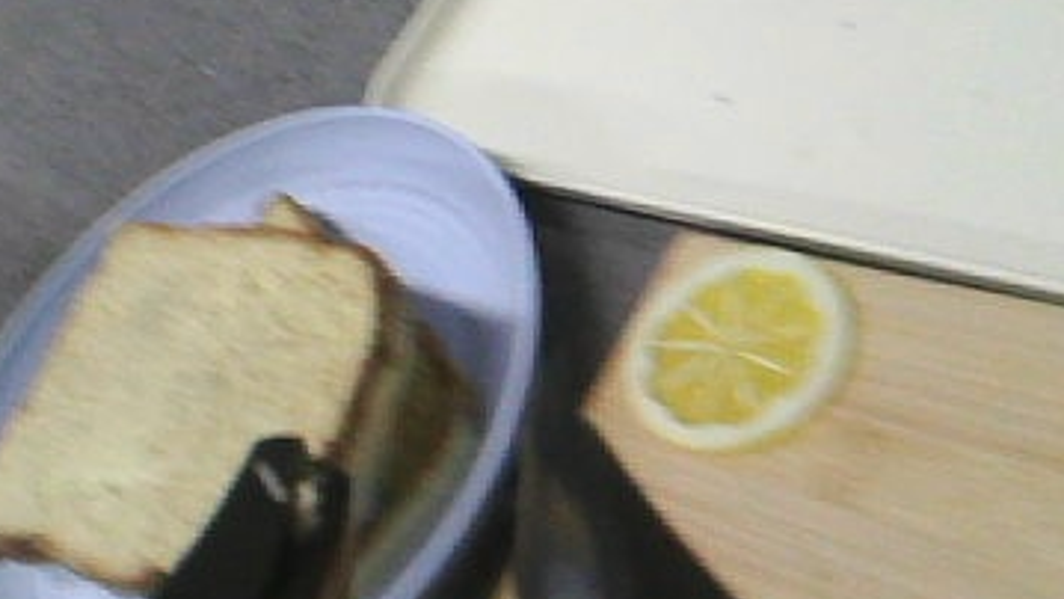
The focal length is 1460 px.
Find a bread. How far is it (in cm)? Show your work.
Location: (211, 339)
Opposite edges: (130, 588), (331, 238)
Apparent size = √((331 − 130)² + (588 − 238)²) = 404 px
Actual size ≈ 10.9 cm
Distance from the camera = focal length × actual size ÷ apparent size = 1460 × 10.9 ÷ 404 = 39.4 cm
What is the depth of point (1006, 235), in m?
0.369
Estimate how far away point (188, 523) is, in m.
0.385
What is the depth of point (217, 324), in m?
0.426
